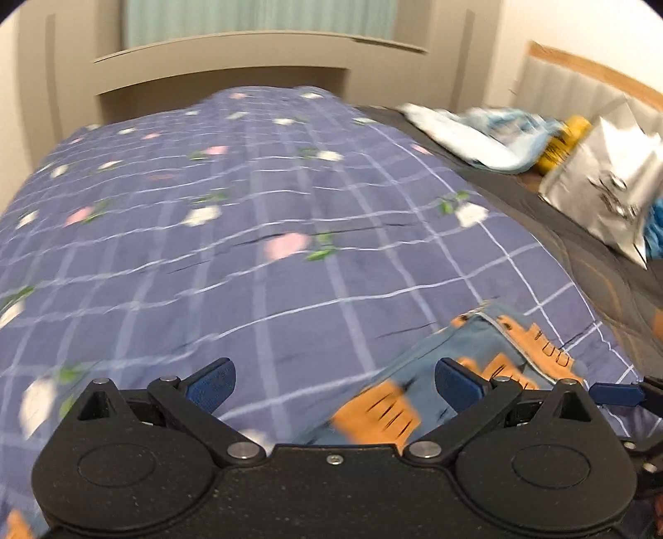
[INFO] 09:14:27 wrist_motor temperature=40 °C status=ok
(1) Judge whether point x=256, y=290 lies more than 50 cm away from the camera. Yes or no?
Solution: No.
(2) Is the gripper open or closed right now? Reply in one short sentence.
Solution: The gripper is open, with a wide gap between its two fingers.
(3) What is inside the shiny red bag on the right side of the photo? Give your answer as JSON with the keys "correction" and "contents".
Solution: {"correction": "The shiny bag on the right is silver, not red.", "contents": "can't be seen clearly"}
(4) Say which is more distant from the camera: the beige headboard at pixel x=231, y=70 or the spot at pixel x=414, y=386.
Solution: beige headboard
(5) How far from the beige headboard at pixel x=231, y=70 is point x=373, y=171 (cm)? Leave out the unit.
Solution: 137.3
(6) Checking: how far is the spot at pixel x=414, y=386 from point x=217, y=69 (cm)? Leave out the unit.
Solution: 162.5
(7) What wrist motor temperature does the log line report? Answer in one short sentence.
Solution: The log line reports a wrist motor temperature of 40 °C.
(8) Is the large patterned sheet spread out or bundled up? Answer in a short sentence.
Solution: The patterned sheet is spread out flat over the bed.
